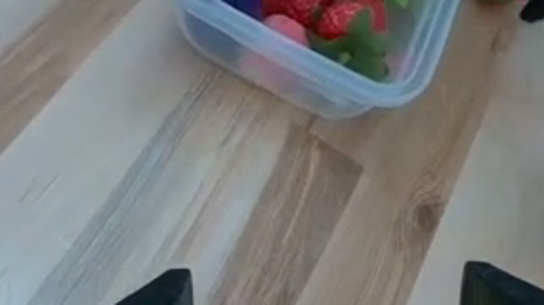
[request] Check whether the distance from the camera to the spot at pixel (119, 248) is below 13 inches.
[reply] yes
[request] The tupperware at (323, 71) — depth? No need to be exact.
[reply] approx. 10 inches
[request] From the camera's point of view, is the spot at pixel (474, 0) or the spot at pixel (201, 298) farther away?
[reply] the spot at pixel (474, 0)
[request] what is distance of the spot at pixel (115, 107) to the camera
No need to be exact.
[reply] approx. 11 inches
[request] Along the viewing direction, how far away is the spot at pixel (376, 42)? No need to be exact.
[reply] approx. 11 inches
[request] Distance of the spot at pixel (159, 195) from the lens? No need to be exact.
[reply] approx. 10 inches
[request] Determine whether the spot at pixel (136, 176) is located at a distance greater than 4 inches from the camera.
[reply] yes
